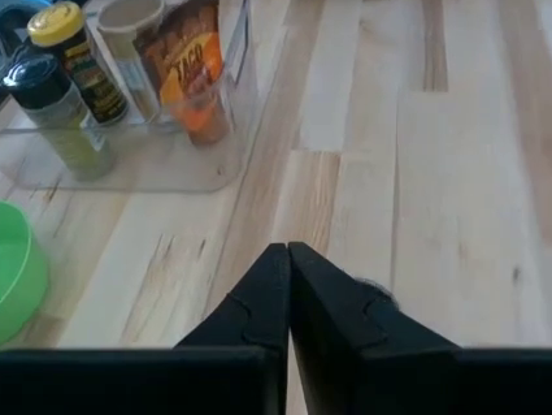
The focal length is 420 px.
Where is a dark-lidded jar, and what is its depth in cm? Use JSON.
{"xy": [38, 83], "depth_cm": 31.0}
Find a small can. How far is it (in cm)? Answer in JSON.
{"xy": [56, 26], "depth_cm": 35.2}
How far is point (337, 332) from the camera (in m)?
0.065
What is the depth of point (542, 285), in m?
0.260
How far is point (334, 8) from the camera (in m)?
0.495
